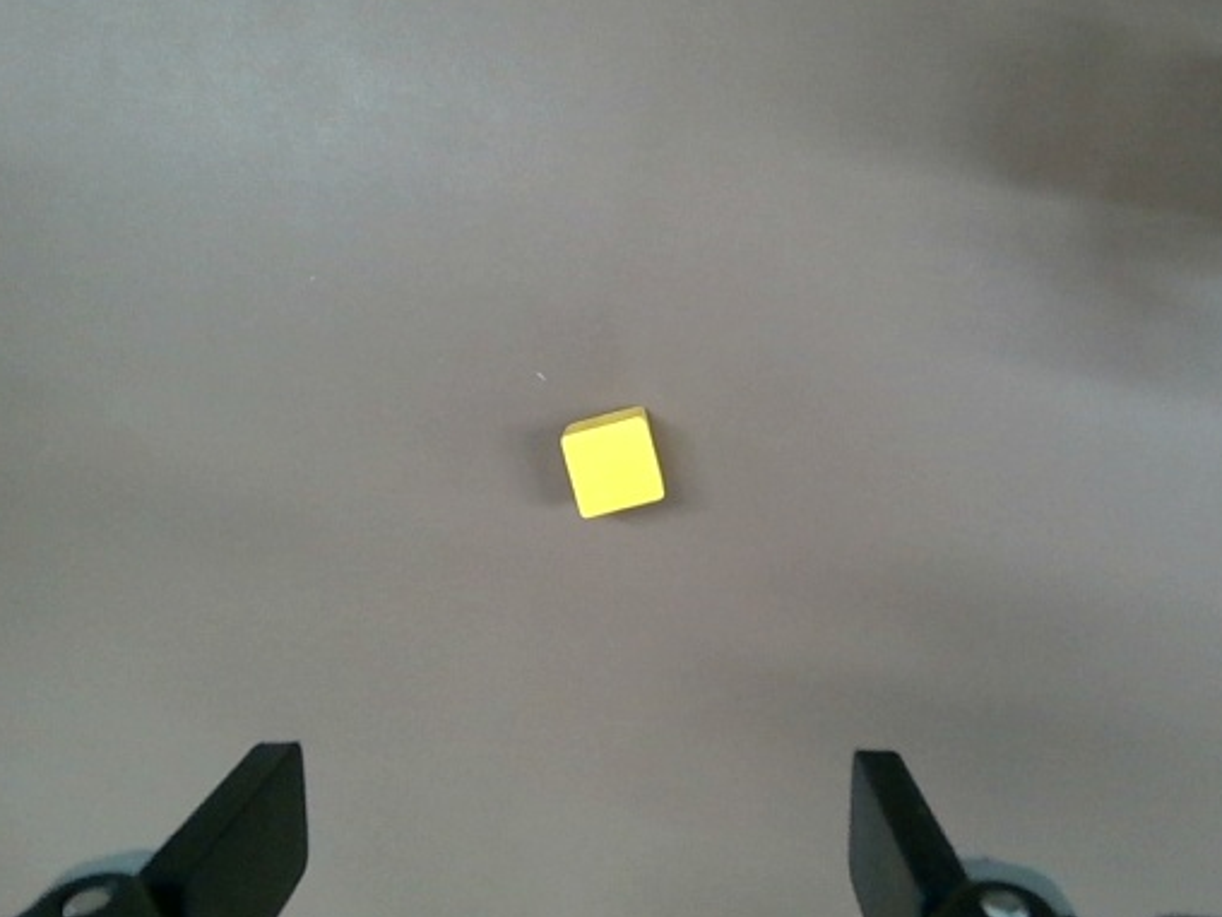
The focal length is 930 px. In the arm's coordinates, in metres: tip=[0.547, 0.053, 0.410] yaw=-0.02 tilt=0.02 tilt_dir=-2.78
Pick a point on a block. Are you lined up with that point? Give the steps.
Block: at (612, 465)
Spot straight below the gripper: (636, 459)
Offset right in the picture ~ -0.014 m
Offset up in the picture ~ -0.003 m
Picture right, in the arm's axes = (cos(yaw), sin(yaw)) = (cos(-0.02), sin(-0.02)) = (1.000, -0.020)
Picture up, in the arm's axes = (-sin(yaw), cos(yaw)) = (0.020, 1.000)
Move = offset right * picture right + offset up * picture up = -0.014 * (1.000, -0.020) + (-0.003) * (0.020, 1.000) = (-0.014, -0.003) m
Target = tip + move = (0.547, 0.053) + (-0.014, -0.003) = (0.533, 0.050) m
Length of the move = sqrt((-0.014)**2 + (-0.003)**2) = 0.014 m
Lined up (within 0.02 m)? 0.014 < 0.02, so yes
